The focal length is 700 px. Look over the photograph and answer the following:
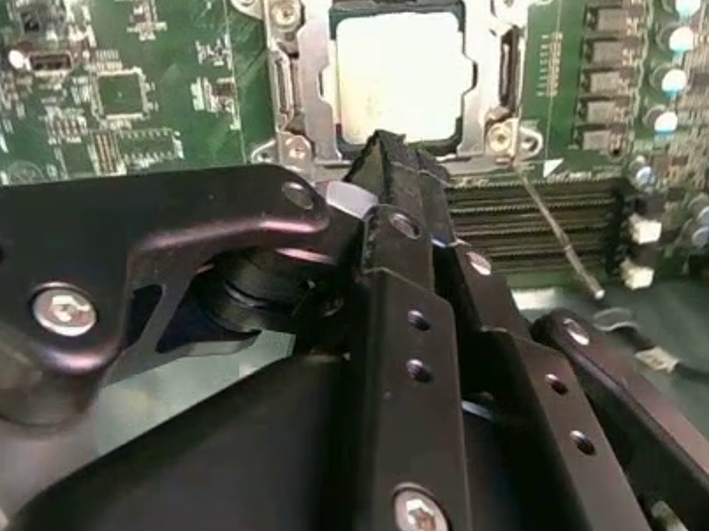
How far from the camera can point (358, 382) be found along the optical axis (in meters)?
0.079

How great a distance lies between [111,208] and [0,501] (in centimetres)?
3.7

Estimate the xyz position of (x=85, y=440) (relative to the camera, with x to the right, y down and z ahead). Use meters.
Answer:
(-0.027, 0.017, 0.071)

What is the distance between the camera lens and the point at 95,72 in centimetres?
22.4

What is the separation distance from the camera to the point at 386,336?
86mm

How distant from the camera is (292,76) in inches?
8.74

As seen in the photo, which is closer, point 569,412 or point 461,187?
point 569,412

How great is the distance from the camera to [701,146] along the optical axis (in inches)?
9.77

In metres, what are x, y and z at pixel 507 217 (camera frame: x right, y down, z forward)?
(0.057, -0.018, 0.259)

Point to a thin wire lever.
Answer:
(562,227)

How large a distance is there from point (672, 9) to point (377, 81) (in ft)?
0.320

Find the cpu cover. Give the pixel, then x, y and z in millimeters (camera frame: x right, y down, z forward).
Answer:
[507, 43], at (50, -72, 223)

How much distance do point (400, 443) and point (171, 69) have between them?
186 mm

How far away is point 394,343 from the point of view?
0.280ft

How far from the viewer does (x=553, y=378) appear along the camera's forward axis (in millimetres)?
97

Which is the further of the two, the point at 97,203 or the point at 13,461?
the point at 97,203

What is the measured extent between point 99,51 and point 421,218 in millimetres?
143

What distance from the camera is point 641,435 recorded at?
0.104 metres

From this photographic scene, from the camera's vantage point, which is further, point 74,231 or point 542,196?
point 542,196
